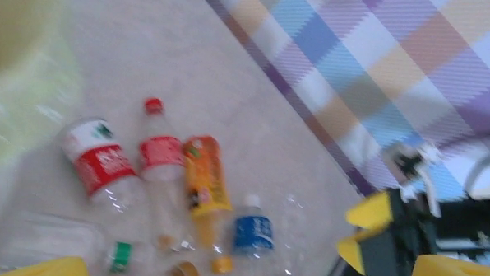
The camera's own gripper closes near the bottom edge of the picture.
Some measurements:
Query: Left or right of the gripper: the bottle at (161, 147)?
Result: I'd say left.
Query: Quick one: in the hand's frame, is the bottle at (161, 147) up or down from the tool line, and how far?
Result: The gripper should go 12.3 cm down.
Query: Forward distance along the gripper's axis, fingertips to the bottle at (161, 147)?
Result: About 34.3 cm along the axis.
